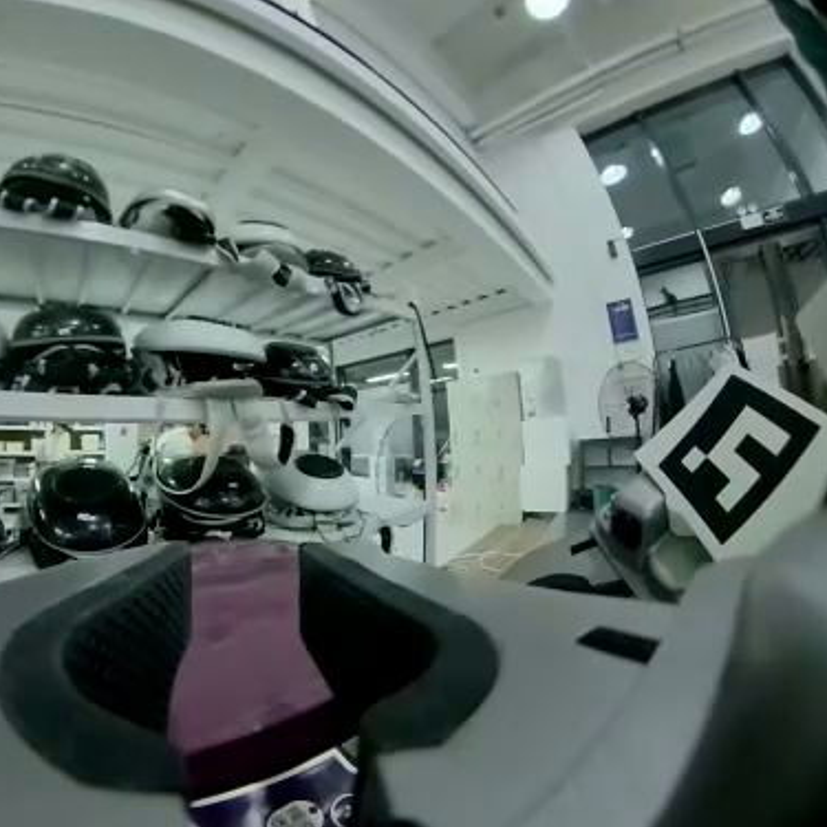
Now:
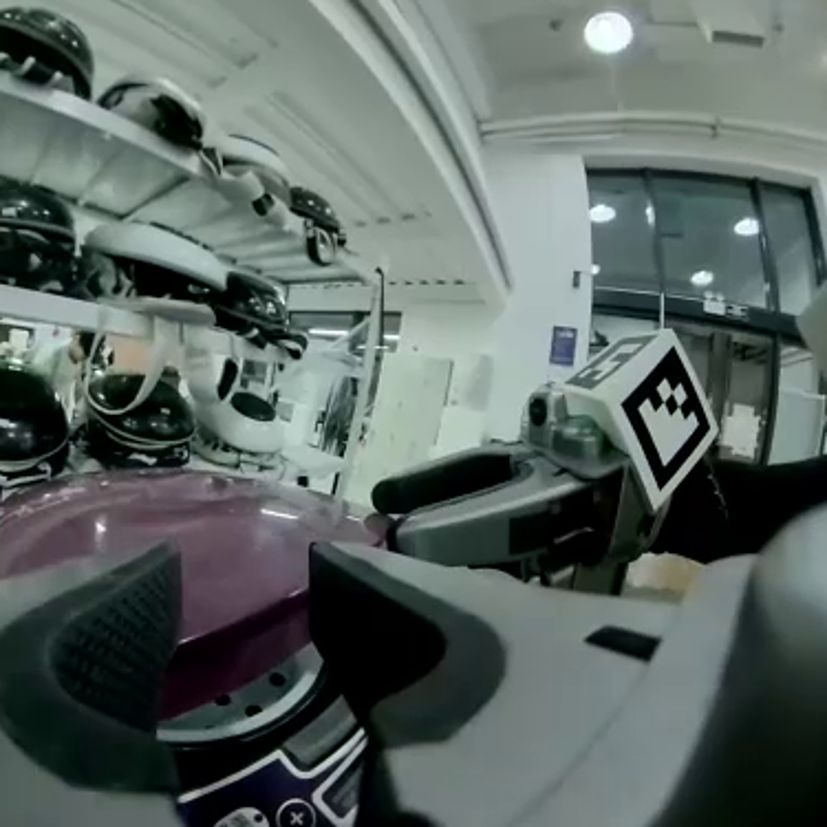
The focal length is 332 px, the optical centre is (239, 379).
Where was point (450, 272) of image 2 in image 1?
[488, 284]
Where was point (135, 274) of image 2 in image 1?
[182, 364]
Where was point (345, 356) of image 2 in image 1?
[400, 396]
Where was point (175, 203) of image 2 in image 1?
[207, 293]
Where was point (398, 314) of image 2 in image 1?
[449, 341]
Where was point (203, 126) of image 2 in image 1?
[214, 222]
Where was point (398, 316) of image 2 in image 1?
[450, 343]
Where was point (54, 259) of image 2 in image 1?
[109, 365]
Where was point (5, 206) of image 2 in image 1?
[60, 327]
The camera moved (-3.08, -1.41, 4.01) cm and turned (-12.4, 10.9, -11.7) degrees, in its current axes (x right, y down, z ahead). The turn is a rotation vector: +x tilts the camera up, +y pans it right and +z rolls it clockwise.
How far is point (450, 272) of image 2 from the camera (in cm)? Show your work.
Same point in image 1: (488, 284)
Lens distortion: too large to triangulate
Depth ≈ 352.3 cm
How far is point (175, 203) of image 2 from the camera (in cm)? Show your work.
Same point in image 1: (207, 293)
Lens distortion: too large to triangulate
Depth ≈ 100.5 cm
